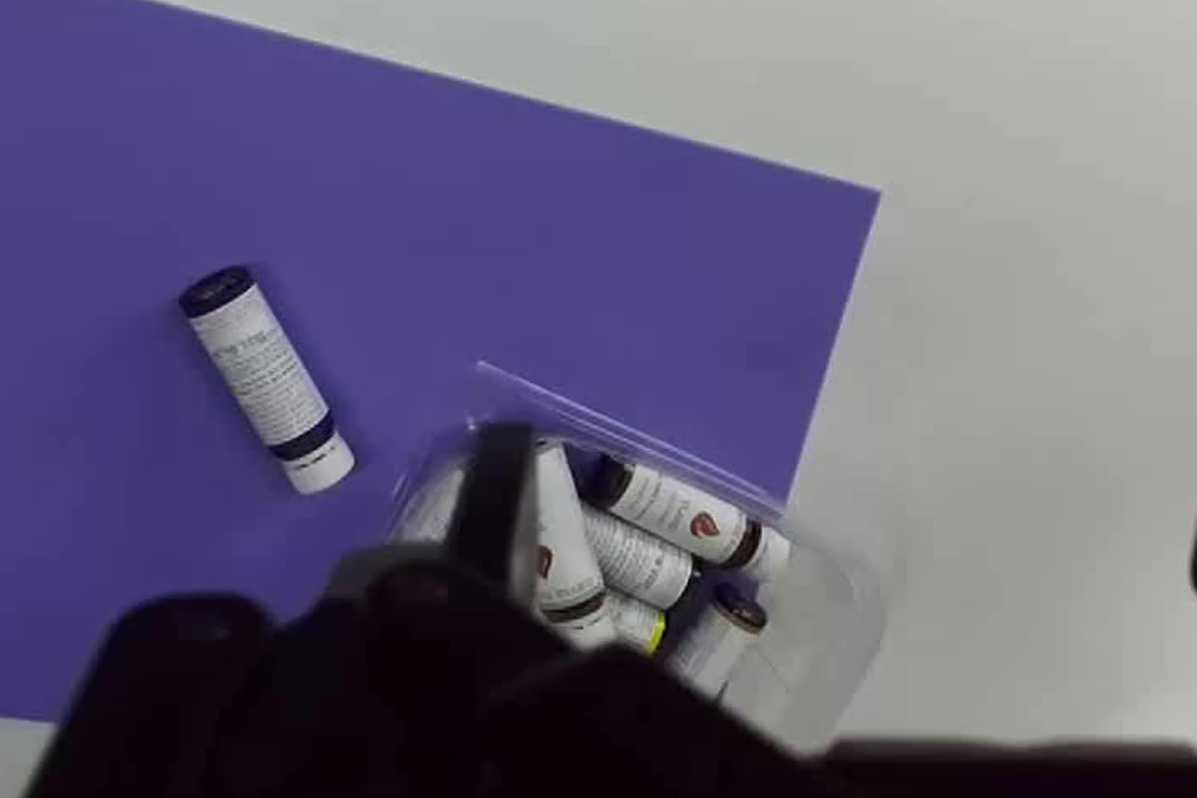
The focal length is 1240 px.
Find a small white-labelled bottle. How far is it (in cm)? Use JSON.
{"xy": [243, 339], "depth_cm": 39.4}
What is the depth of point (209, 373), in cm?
41.7
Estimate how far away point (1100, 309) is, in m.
0.49
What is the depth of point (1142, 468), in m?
0.52
